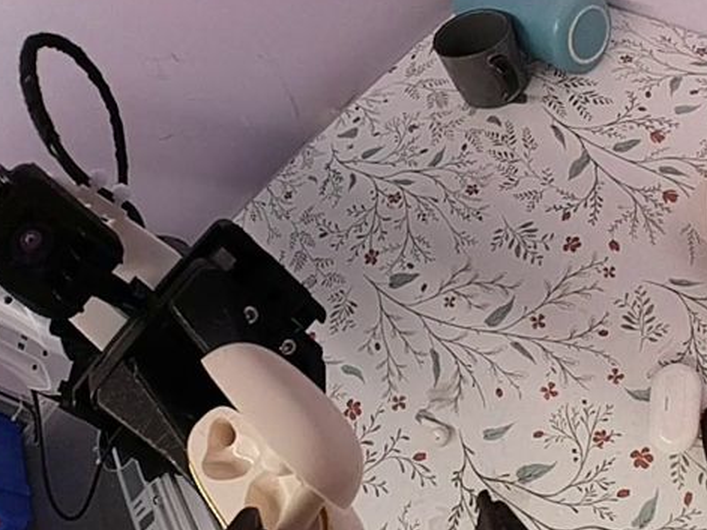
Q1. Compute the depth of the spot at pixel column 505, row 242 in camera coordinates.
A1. about 46.8 centimetres

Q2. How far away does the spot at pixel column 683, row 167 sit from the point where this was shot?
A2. about 40.6 centimetres

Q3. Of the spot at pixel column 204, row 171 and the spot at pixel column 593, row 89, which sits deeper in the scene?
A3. the spot at pixel column 204, row 171

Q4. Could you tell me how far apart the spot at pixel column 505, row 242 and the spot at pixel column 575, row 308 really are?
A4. about 9.8 centimetres

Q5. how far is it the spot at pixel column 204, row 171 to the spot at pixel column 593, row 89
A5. about 53.0 centimetres

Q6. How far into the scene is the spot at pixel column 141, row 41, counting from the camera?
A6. about 56.7 centimetres

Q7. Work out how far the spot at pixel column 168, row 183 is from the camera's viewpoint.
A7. about 69.4 centimetres

